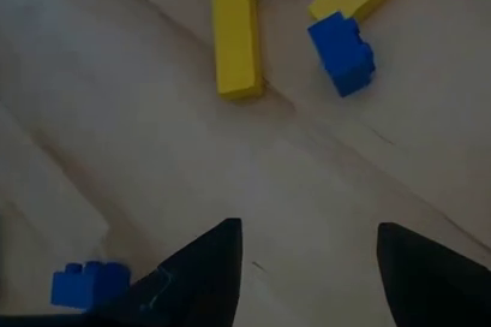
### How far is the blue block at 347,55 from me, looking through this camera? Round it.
I'd estimate 19 centimeters.

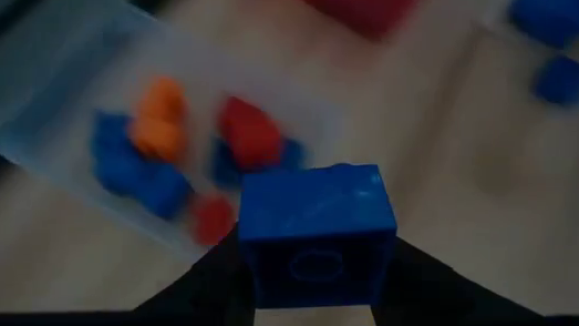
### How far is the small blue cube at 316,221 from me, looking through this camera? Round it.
I'd estimate 7 centimeters.

